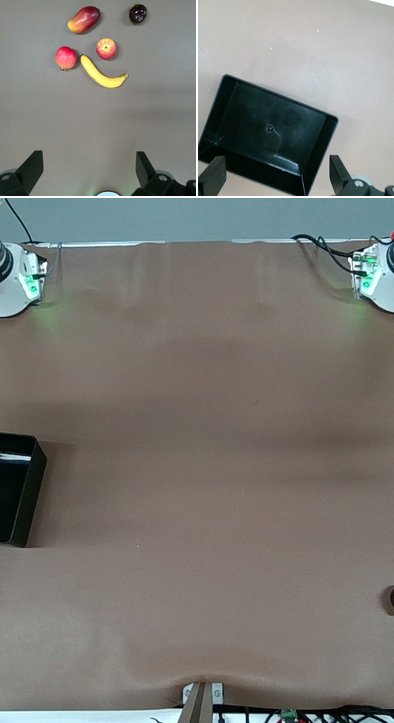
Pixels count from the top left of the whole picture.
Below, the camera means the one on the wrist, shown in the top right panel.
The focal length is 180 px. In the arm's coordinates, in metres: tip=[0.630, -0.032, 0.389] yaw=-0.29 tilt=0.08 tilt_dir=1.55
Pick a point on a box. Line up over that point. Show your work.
Box: at (265, 134)
Going straight down, the gripper lands at: (287, 108)
Error right in the image ≈ -0.071 m
Error up in the image ≈ -0.083 m
Image right, in the arm's axes = (cos(yaw), sin(yaw)) = (cos(-0.29), sin(-0.29)) = (0.958, -0.286)
Image up, in the arm's axes = (-sin(yaw), cos(yaw)) = (0.286, 0.958)
Move = error right * image right + error up * image up = -0.071 * (0.958, -0.286) + (-0.083) * (0.286, 0.958) = (-0.092, -0.059) m
Goal = tip + move = (0.630, -0.032) + (-0.092, -0.059) = (0.538, -0.091) m
Length of the move = sqrt((-0.092)^2 + (-0.059)^2) = 0.109 m
Already lined up (within 0.02 m)? 0.109 >= 0.02, so no
